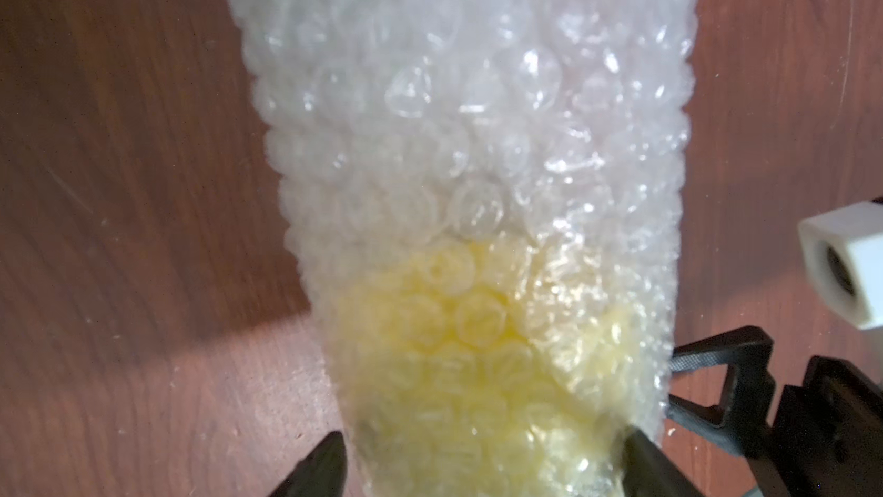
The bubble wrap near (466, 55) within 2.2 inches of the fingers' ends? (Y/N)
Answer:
N.
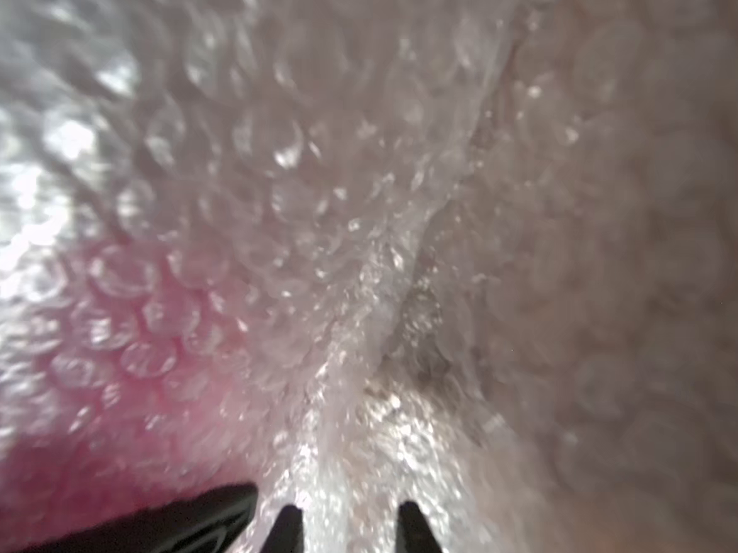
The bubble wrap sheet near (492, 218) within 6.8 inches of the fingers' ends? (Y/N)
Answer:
Y.
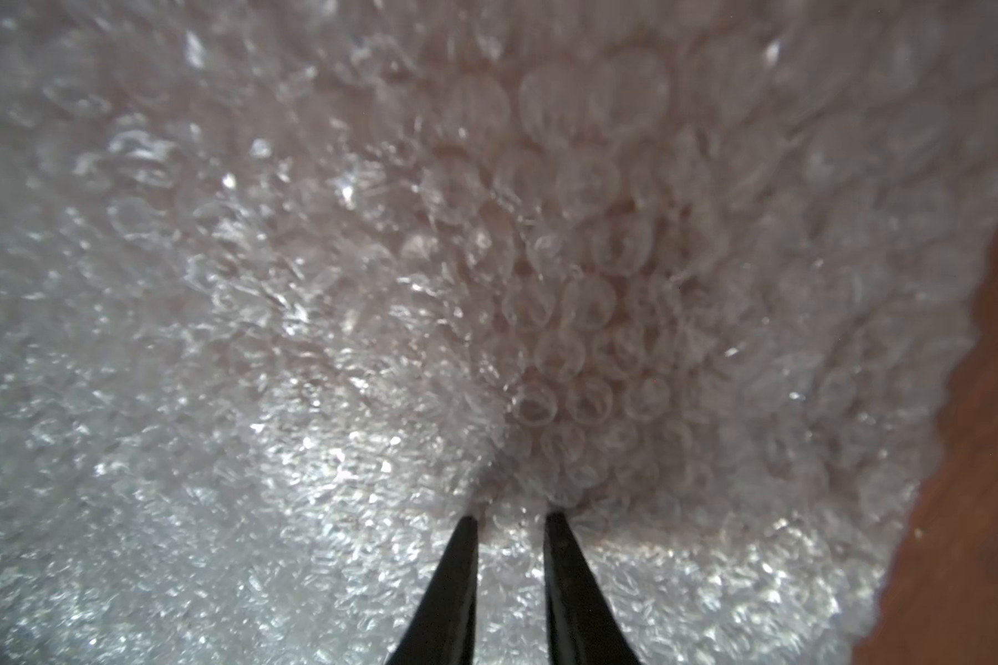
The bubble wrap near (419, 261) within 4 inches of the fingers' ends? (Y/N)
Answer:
Y.
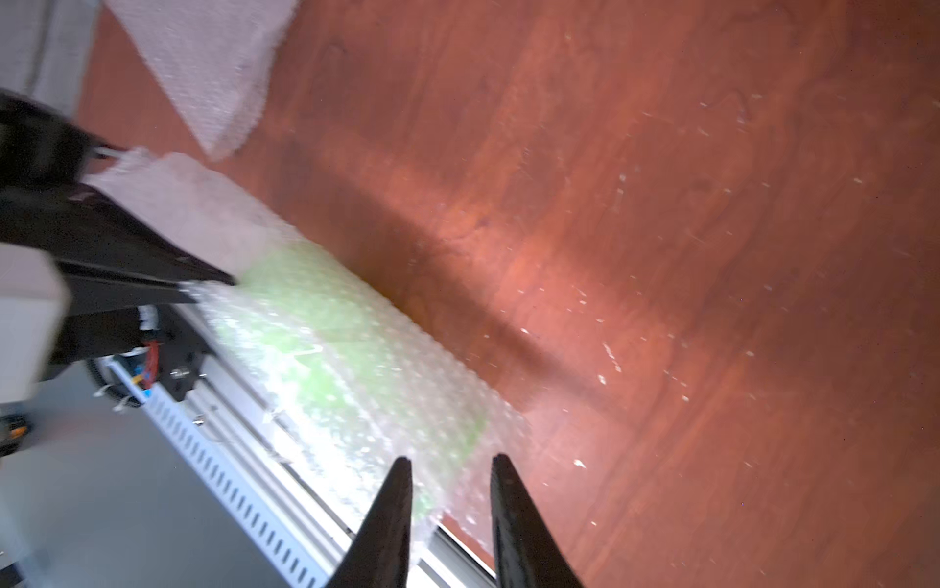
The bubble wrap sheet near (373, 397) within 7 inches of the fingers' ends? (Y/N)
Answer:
Y.
